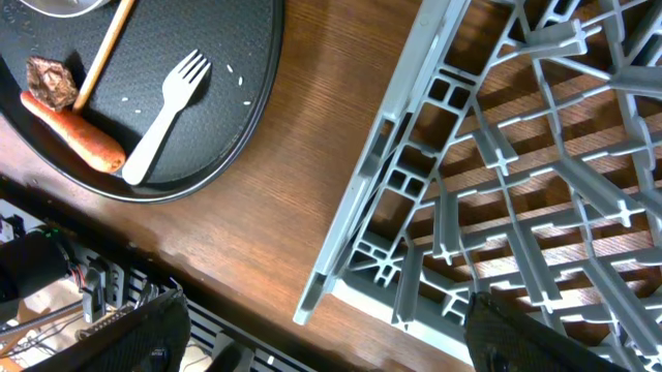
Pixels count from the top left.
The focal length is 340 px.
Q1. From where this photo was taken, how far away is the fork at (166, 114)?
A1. 30.4 cm.

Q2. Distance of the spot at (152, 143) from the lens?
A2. 31.8 cm.

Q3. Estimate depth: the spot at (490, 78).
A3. 21.7 cm.

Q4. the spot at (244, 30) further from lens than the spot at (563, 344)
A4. Yes.

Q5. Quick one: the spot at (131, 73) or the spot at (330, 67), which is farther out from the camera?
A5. The spot at (131, 73).

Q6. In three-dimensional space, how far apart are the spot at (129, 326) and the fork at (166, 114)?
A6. 27.4 cm.

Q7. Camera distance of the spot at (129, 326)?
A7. 6.9 cm.

